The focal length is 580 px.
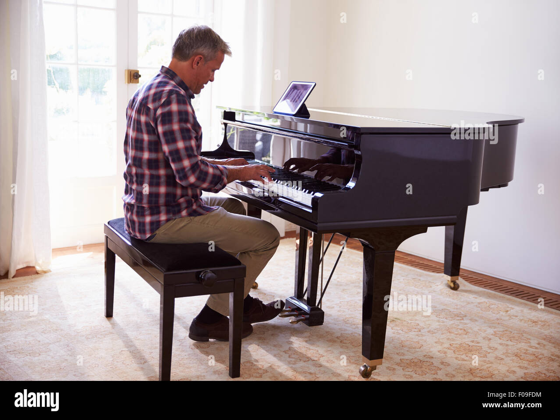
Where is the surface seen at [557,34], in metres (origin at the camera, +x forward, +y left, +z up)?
(3.57, -1.71, 1.08)

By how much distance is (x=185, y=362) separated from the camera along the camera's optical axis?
2565 mm

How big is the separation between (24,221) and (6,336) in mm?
1130

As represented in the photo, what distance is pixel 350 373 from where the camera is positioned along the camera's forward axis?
254cm

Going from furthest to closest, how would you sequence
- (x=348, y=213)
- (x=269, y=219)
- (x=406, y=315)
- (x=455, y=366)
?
(x=269, y=219)
(x=406, y=315)
(x=455, y=366)
(x=348, y=213)

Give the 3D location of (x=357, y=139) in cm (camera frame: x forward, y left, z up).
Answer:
(223, -30, 27)

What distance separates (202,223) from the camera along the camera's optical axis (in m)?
2.46

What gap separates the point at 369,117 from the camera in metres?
2.73

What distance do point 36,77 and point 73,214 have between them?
1110 millimetres

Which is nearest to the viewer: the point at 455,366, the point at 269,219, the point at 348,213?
the point at 348,213

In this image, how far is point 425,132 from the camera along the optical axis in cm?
232

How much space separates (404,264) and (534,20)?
6.09 feet

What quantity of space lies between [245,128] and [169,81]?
2.72 ft

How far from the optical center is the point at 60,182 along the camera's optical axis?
421cm

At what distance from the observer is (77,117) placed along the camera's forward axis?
4.21 m

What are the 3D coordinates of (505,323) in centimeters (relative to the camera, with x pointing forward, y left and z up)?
(322, -126, -63)

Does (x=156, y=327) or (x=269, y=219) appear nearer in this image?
(x=156, y=327)

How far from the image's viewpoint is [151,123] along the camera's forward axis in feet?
7.52

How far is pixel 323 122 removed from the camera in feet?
7.86

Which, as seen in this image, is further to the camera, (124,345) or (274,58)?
(274,58)

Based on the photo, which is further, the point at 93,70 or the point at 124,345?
the point at 93,70

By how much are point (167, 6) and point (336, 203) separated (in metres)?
2.90

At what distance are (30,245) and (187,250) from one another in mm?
1900
